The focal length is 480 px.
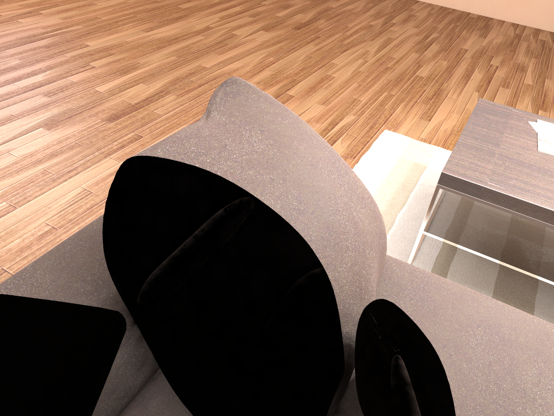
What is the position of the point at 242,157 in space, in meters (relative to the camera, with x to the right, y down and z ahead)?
(-0.07, -0.10, 0.94)

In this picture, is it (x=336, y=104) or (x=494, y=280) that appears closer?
(x=494, y=280)

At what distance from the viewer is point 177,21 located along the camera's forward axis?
181 inches

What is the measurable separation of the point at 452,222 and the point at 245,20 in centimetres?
363

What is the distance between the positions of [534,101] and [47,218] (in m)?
3.78

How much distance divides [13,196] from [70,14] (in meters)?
2.85

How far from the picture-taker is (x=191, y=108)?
3.19 m

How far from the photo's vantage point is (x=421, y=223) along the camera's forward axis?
2449 millimetres

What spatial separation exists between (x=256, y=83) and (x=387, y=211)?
5.44 feet

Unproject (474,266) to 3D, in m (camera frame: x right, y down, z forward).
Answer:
(0.92, 0.27, 2.23)

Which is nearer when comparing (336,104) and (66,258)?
(66,258)

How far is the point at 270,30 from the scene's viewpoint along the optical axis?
15.5ft

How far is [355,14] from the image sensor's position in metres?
5.53

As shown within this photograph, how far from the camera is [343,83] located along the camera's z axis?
3.83 meters

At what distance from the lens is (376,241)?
1.11 meters

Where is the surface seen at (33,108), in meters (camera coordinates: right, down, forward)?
(-1.50, -0.61, 2.96)

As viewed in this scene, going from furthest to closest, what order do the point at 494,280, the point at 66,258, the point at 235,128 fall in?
the point at 494,280, the point at 235,128, the point at 66,258

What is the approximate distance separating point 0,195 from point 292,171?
1859 mm

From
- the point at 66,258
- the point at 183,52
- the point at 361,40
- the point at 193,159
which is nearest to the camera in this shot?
the point at 193,159

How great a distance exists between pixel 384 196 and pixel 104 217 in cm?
194

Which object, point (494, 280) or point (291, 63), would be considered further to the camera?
point (291, 63)

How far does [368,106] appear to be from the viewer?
11.6ft

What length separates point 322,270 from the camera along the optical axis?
1296mm
